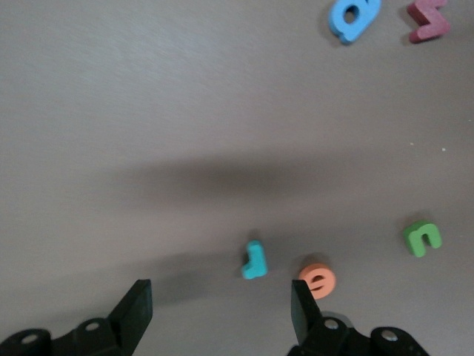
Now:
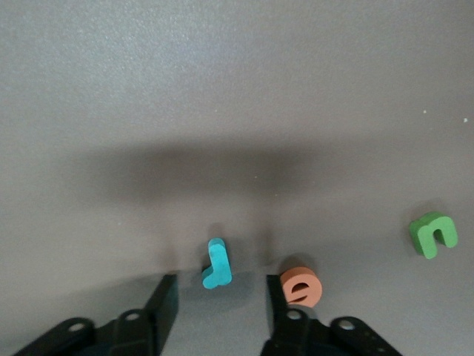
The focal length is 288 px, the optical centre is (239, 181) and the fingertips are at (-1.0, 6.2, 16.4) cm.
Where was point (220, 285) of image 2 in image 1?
[257, 276]
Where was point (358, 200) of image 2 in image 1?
[360, 210]
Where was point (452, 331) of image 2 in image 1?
[441, 317]
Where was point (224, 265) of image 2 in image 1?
[261, 261]
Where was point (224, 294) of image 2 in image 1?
[260, 283]
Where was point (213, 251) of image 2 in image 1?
[252, 250]
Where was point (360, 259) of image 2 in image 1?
[364, 257]
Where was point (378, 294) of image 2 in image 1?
[379, 286]
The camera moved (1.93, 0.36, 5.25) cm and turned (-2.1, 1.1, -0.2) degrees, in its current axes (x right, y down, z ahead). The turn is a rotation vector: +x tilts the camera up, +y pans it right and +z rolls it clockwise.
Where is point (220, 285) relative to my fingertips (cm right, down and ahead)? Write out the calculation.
Same point in image 1: (257, 276)
Lens distortion: small
Corrected for the turn = (257, 276) rotated by (2.1, -1.1, 0.2) degrees = (251, 264)
Parallax in x = 251 − 220 = 31 px
Pixels from centre = 251 − 239 = 12 px
Depth = (focal length × move right − pixels from centre × move ahead) / parallax = (288 × 1.93 − 12 × 5.25) / 31 = (555.84 − 63) / 31 = 492.84 / 31 = 15.9 cm
Right of the camera = (x − centre x) × depth / focal length = (220 − 239) × 15.9 / 288 = -1.0 cm
Down from the camera = (y − centre y) × depth / focal length = (285 − 181) × 15.9 / 288 = 5.7 cm
Offset = (right, down, depth) − fingertips = (-1.0, 5.7, 15.9) − (-1.0, 6.2, 16.4) = (0.0, -0.5, -0.5) cm
Between the fingers? yes
